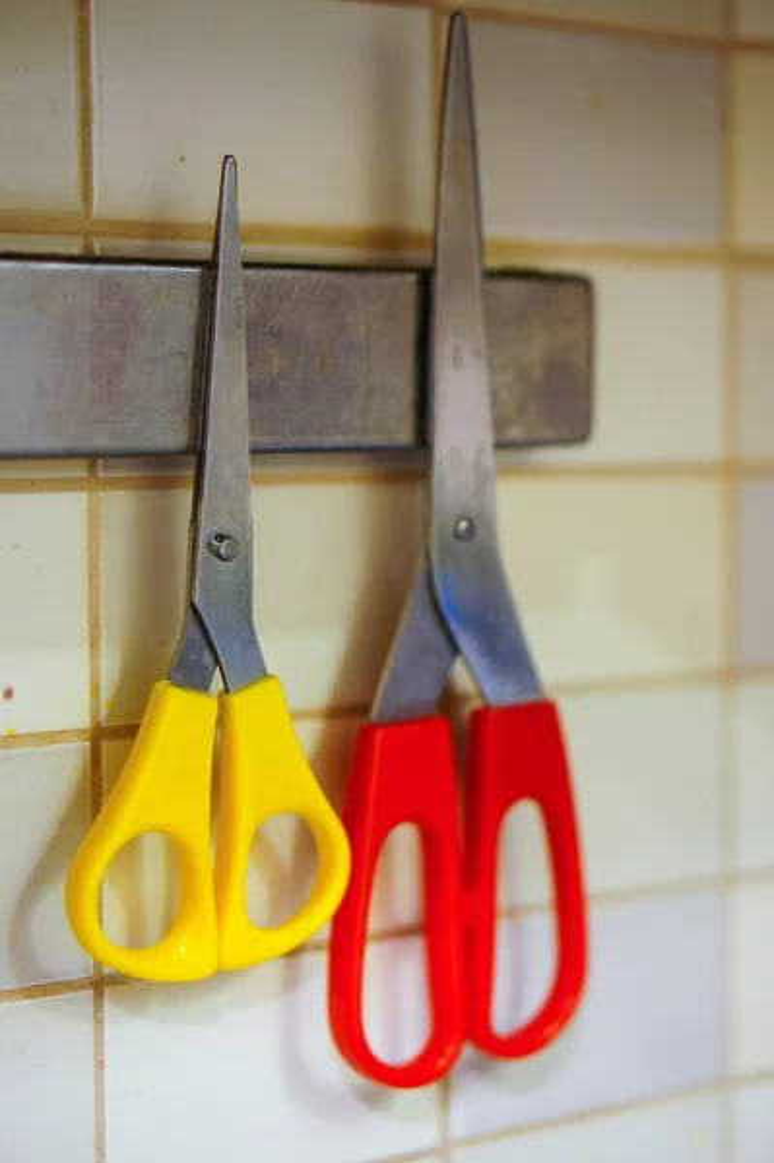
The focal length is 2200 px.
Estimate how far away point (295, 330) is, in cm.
45.1
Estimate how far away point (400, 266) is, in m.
0.471
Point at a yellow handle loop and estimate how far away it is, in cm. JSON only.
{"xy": [169, 813], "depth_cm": 43.2}
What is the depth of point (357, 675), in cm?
47.6
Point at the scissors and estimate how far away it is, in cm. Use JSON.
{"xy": [421, 673], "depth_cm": 46.5}
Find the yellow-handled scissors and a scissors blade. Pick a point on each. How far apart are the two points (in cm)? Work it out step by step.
Yellow-handled scissors: at (194, 710), depth ≈ 43.3 cm
Scissors blade: at (466, 415), depth ≈ 46.1 cm
Offset across the image ≈ 8.1 cm
Depth offset = 46.1 - 43.3 = 2.8 cm
Total distance = sqrt(offset across the image^2 + depth offset^2) = sqrt(8.1^2 + 2.8^2) = 8.6 cm
